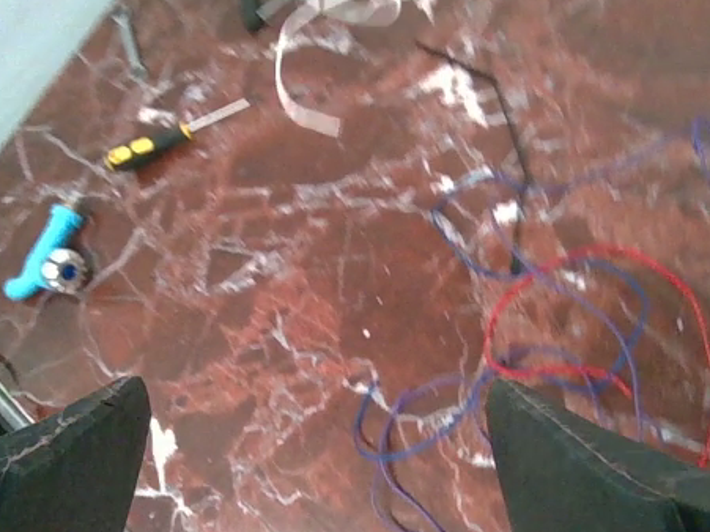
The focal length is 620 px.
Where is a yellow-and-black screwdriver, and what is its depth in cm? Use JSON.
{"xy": [129, 156], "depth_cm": 56.6}
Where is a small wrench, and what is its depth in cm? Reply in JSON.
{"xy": [122, 14], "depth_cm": 70.4}
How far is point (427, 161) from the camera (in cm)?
45.2
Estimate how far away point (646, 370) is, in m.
0.337
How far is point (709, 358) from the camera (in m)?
0.326
